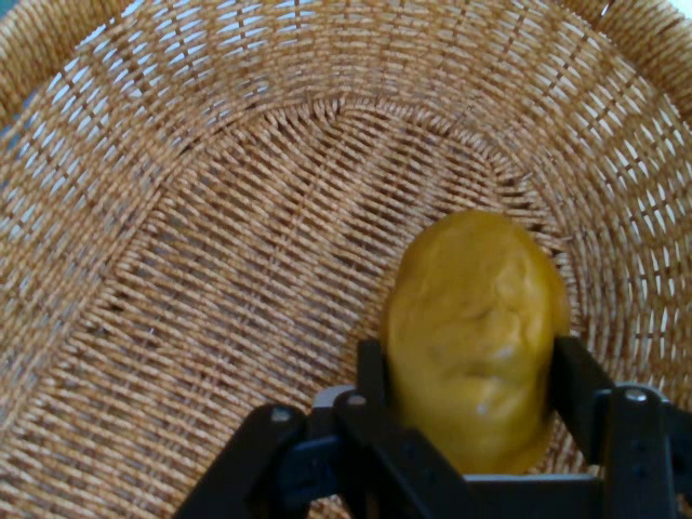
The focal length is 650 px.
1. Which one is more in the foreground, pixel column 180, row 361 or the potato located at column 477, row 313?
potato located at column 477, row 313
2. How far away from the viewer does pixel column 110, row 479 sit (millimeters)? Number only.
225
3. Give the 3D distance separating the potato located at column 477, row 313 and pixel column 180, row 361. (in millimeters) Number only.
124
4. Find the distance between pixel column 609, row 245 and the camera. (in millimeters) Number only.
254
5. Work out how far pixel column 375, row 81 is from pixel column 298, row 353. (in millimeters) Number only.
123
